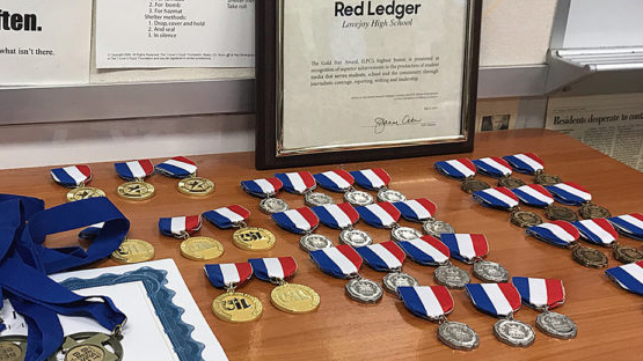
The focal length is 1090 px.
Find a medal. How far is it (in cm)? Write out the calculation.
Location: (438, 312)
Opposite edges: (392, 274), (476, 347)
Apparent size = sqrt((476 - 392)**2 + (347 - 274)**2) = 111 px
Real size ~ 7.9 cm
Distance = focal length * real size / apparent size = 1090 * 7.9 / 111 = 77.6 cm
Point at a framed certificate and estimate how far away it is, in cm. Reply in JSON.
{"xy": [366, 4], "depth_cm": 100.5}
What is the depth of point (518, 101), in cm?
115.4
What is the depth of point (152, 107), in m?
1.012
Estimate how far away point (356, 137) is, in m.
1.027
